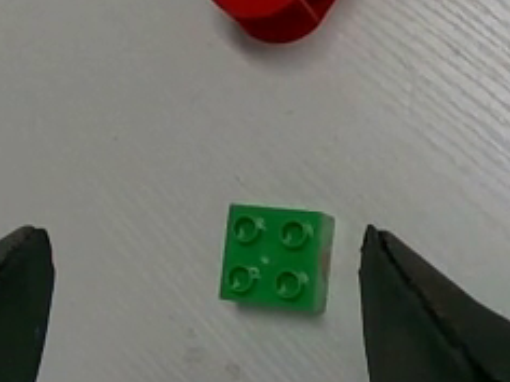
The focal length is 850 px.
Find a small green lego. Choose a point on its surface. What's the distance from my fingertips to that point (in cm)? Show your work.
Where the fingertips would meet: at (204, 249), depth ≈ 14.9 cm
Small green lego: at (277, 256), depth ≈ 27.1 cm
Ahead = object depth − fingertip depth = 27.1 − 14.9 = 12.2 cm
Right of the fingertips ≈ 1.8 cm
Down from the fingertips ≈ 1.6 cm
Distance = √(ahead² + right² + down²) = √(12.2² + 1.8² + 1.6²) = 12.4 cm
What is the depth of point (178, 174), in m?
0.308
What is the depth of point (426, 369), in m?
0.099
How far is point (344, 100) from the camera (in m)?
0.293
